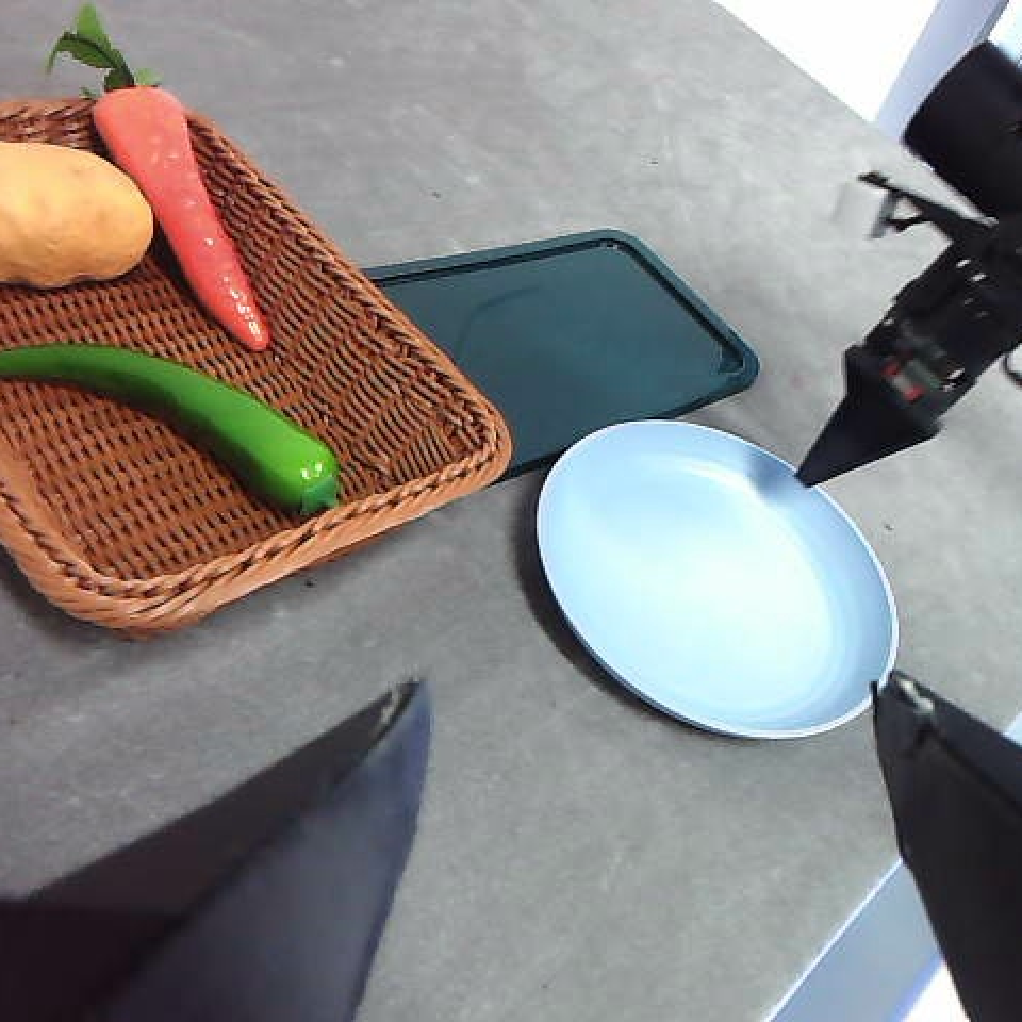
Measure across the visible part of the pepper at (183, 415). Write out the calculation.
Real span: about 14.5 cm
Edge pixels: (25, 347), (340, 483)
Span in the image = sqrt((340 - 25)^2 + (483 - 347)^2) = 343 px
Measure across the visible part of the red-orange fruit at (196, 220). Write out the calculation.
Real span: about 13.9 cm
Edge pixels: (125, 90), (265, 346)
Span in the image = sqrt((265 - 125)^2 + (346 - 90)^2) = 292 px
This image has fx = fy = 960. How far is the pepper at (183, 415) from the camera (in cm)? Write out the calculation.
Distance = focal length * real span / span in the image = 960 * 14.5 / 343 = 40.6 cm
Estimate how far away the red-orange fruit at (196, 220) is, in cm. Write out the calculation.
Distance = focal length * real span / span in the image = 960 * 13.9 / 292 = 45.7 cm
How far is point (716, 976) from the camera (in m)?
0.373
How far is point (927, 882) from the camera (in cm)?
11.4
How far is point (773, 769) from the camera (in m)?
0.447
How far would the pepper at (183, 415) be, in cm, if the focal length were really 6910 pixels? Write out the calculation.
Distance = focal length * real span / span in the image = 6910 * 14.5 / 343 = 292.1 cm
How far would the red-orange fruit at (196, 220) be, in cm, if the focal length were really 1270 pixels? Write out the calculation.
Distance = focal length * real span / span in the image = 1270 * 13.9 / 292 = 60.5 cm
